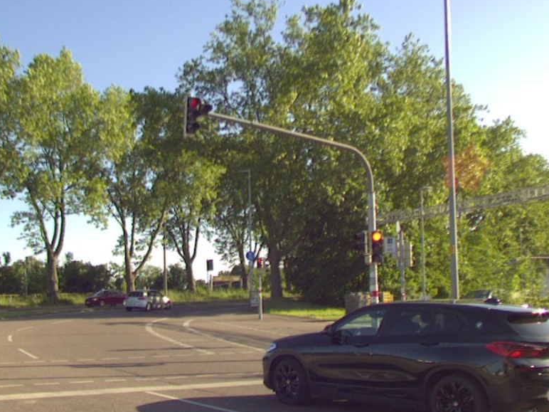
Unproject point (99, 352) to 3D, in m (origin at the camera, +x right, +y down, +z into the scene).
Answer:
(-4.74, 3.85, 18.61)

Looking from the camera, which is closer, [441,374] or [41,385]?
[441,374]

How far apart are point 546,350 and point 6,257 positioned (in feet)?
225

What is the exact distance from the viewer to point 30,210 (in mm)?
60831

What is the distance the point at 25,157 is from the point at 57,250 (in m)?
10.5

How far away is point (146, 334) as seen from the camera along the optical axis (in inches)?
1018

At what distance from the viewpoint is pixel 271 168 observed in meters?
46.9

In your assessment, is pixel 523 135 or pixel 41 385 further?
pixel 523 135

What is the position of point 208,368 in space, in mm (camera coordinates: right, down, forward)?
(-1450, 3470, 15331)

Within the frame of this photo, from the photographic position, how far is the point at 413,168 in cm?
5405

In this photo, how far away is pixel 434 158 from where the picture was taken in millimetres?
56677

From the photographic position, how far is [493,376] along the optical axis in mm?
8207

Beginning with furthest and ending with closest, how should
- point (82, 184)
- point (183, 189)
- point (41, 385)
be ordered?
point (183, 189), point (82, 184), point (41, 385)

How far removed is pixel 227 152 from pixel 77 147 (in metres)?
20.8

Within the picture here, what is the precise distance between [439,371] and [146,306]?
39329mm

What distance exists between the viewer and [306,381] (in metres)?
10.1

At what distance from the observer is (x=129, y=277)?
7168cm

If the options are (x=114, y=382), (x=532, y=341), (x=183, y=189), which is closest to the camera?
(x=532, y=341)

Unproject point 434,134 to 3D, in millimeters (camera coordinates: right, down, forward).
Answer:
(11890, -5098, 58061)

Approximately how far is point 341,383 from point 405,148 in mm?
40702

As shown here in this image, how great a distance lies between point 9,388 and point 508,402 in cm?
752

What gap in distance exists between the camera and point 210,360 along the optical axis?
56.1ft

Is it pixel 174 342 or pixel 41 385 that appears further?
pixel 174 342
